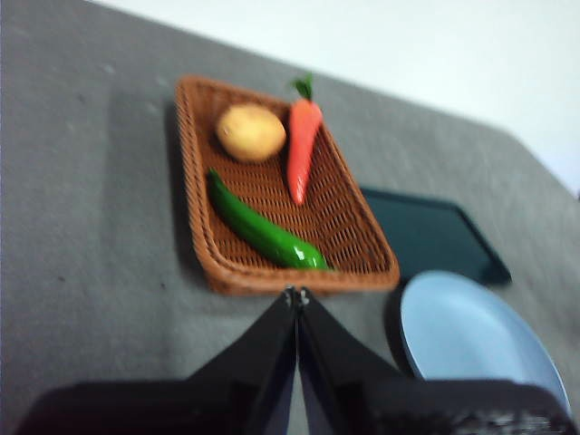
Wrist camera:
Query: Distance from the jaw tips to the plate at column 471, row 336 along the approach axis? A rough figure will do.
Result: about 27cm
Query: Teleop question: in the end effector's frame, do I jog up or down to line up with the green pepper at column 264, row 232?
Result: down
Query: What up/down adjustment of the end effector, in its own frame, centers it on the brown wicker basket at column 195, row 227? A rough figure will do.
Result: down: 5cm
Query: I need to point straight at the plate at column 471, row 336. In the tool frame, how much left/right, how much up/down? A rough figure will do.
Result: right: 20cm and down: 21cm
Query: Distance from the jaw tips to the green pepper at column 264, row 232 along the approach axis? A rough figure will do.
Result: about 23cm
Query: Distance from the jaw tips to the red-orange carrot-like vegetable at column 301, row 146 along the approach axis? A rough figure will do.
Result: about 37cm
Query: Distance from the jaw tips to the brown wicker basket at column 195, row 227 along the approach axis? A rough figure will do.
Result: about 18cm
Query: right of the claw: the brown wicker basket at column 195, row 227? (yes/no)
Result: no
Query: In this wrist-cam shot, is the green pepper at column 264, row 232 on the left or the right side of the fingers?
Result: left
